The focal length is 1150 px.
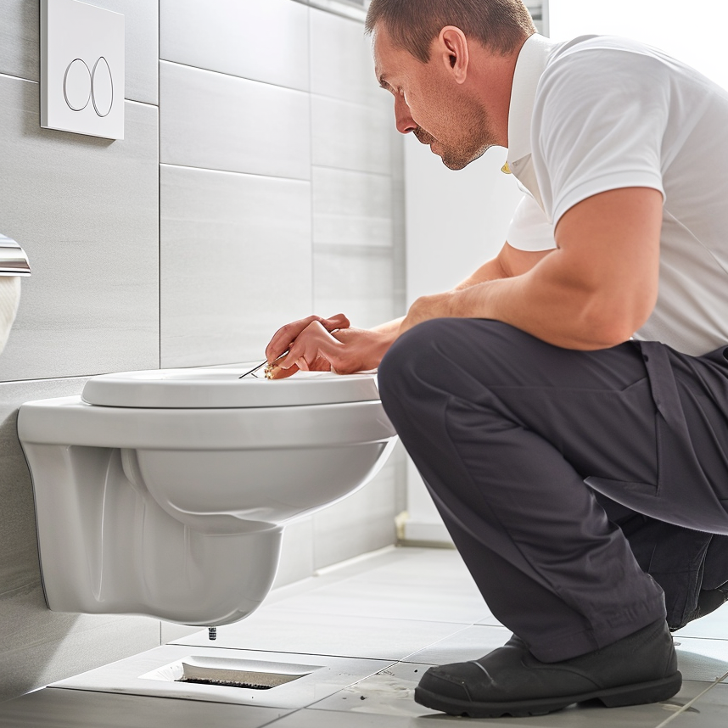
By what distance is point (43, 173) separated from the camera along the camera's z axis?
166 centimetres

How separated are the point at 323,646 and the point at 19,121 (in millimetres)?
928

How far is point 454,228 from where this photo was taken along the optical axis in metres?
2.78

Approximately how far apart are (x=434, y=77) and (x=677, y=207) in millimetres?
394

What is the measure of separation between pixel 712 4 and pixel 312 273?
1087mm

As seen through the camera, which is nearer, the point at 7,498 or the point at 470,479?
the point at 470,479

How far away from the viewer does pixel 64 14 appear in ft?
5.49

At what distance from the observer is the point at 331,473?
5.01ft

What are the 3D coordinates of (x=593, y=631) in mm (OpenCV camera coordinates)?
(273, 318, 1371)

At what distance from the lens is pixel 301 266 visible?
2.36 m

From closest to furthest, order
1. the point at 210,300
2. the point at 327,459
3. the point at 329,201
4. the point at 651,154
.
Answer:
the point at 651,154, the point at 327,459, the point at 210,300, the point at 329,201

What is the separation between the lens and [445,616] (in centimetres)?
205

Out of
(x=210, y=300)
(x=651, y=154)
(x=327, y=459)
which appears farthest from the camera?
(x=210, y=300)

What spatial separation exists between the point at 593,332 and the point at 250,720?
0.65 meters

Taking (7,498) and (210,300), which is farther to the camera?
(210,300)

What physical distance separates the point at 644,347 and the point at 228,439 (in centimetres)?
53

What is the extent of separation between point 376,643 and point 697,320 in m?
0.76

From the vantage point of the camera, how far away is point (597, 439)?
1.37 m

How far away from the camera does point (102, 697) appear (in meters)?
1.60

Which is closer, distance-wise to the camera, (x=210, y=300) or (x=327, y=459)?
(x=327, y=459)

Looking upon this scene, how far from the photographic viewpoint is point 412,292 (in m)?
2.82

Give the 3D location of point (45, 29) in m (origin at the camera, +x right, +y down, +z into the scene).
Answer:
(-0.45, -0.48, 1.65)

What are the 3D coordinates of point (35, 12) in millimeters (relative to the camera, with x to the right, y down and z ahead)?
(-469, -501, 1642)
